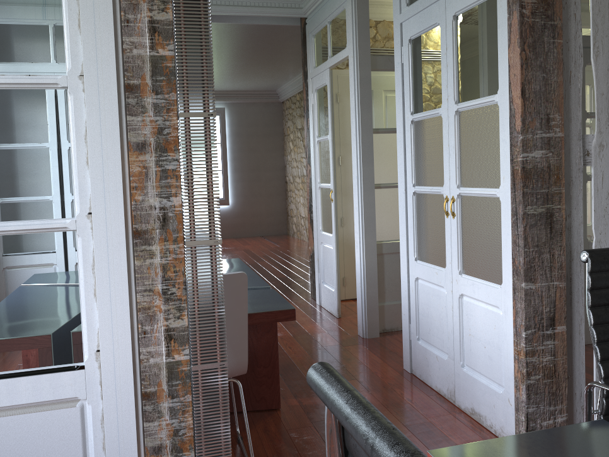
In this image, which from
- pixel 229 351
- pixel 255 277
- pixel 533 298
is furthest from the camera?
pixel 255 277

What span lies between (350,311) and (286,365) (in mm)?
1500

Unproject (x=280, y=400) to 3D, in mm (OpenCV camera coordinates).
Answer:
(-134, 942, 3108)

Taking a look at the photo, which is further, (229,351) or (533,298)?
(229,351)

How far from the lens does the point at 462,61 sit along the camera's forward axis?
2.79 metres

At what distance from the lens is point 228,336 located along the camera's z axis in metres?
2.24

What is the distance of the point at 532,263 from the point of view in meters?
2.00

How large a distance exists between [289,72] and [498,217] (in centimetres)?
731

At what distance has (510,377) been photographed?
8.48 feet

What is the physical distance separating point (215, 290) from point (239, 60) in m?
6.99

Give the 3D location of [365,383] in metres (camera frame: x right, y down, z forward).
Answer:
(0.37, 0.94, 3.44)

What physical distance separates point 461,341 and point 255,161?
8986 mm

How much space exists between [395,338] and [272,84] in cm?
729

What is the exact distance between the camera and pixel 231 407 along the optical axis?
3084 mm

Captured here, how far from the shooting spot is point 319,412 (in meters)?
3.06

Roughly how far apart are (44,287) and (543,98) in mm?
1772

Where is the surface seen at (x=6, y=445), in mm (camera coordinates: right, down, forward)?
(-898, 653, 1703)

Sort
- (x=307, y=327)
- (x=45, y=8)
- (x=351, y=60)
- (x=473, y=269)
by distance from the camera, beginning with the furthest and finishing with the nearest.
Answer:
(x=307, y=327)
(x=351, y=60)
(x=473, y=269)
(x=45, y=8)

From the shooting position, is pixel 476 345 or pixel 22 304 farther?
pixel 476 345

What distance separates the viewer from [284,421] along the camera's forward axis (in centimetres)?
297

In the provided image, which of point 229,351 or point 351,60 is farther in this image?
point 351,60

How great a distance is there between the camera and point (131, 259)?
1743mm

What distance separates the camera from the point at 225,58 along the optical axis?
26.4ft
